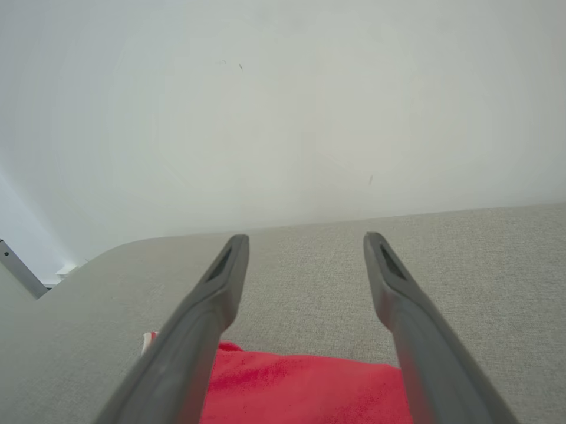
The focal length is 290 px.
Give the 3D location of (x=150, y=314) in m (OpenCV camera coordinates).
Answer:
(-0.142, 0.111, 0.329)

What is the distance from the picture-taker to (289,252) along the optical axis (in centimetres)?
35.8

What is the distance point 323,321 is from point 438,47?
38.8cm

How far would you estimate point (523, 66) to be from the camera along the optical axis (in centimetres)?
34.2

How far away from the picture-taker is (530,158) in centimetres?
39.3

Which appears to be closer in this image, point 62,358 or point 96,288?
point 62,358

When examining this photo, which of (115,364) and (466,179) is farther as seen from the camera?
(466,179)

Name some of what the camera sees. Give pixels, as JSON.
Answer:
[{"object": "metal edge strip", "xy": [15, 267]}]

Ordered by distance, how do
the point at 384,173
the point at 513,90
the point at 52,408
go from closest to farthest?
1. the point at 52,408
2. the point at 513,90
3. the point at 384,173

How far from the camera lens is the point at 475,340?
0.650 feet

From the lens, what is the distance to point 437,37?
1.207 feet

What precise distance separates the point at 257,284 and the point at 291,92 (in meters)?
0.33

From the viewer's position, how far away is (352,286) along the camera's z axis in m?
0.28

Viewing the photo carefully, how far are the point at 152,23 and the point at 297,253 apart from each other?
472 millimetres

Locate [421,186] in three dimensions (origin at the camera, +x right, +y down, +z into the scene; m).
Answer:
(0.243, -0.044, 0.488)

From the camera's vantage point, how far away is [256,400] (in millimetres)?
202

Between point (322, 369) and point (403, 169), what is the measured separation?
384 millimetres

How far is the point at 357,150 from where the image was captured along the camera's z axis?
1.644ft
